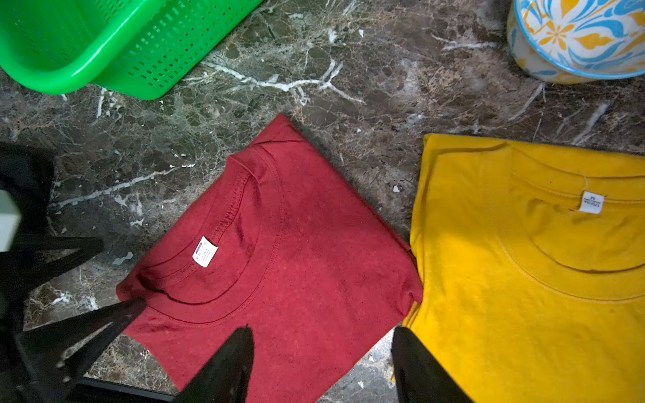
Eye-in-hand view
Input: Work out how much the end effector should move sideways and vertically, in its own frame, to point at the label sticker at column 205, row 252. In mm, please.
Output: 122 millimetres left, 59 millimetres down
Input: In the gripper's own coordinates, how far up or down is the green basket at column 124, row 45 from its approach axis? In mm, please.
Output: 114 millimetres up
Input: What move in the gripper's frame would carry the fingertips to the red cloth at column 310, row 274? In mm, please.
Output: 10 millimetres left, 69 millimetres down, 109 millimetres forward
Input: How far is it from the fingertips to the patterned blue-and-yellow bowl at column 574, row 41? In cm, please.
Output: 31.0 centimetres
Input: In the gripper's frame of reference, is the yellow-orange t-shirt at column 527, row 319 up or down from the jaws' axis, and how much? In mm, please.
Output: 82 millimetres down
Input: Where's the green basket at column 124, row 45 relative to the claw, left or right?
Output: left
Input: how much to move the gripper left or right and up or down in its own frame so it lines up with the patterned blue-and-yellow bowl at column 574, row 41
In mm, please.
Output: 223 millimetres right, 121 millimetres up
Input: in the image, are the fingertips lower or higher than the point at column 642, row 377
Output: higher
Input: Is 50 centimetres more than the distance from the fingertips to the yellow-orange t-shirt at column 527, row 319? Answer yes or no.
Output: yes
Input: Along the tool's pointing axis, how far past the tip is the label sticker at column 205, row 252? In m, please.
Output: 0.129 metres
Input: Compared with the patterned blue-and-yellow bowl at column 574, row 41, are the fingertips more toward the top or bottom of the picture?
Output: bottom
